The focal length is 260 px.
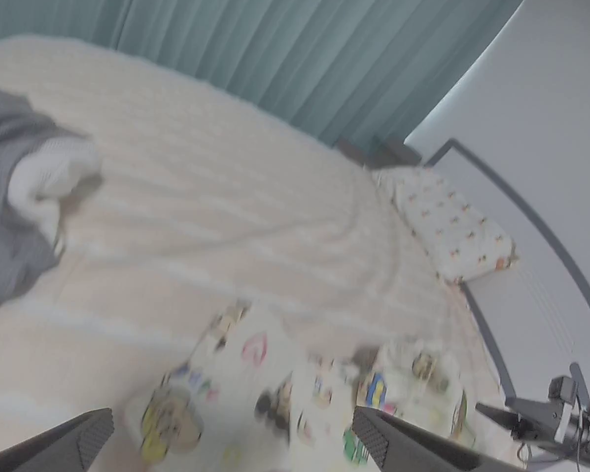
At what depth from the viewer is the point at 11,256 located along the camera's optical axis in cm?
11.3

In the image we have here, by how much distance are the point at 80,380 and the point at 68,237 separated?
0.137m

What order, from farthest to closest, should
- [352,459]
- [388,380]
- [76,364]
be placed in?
[388,380]
[352,459]
[76,364]

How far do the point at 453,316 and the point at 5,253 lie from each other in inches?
36.47

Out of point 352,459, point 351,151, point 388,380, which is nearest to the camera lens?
point 352,459

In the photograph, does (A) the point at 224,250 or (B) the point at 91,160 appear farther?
(A) the point at 224,250

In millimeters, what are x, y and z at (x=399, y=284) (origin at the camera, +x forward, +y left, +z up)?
(561, -236, -100)

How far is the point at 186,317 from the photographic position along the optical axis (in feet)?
0.664

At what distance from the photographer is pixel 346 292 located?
1.281 feet

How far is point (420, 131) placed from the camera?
158.6 centimetres

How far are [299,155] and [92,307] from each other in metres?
0.739

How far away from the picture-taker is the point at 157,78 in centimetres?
67.6

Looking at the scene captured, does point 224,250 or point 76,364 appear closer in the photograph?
point 76,364

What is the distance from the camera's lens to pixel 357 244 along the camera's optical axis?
55.3 centimetres

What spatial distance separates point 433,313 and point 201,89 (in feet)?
3.188

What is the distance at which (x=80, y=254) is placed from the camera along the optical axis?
17.6 cm

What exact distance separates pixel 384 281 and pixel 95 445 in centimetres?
52.8

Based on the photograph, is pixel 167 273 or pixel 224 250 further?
pixel 224 250

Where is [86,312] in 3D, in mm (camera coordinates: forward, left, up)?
(148, 159, -54)

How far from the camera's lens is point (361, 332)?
34.9 cm

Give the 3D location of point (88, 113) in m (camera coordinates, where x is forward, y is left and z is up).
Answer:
(0.338, 0.335, 0.233)

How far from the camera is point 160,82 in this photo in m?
0.659

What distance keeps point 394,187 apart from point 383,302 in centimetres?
82.1
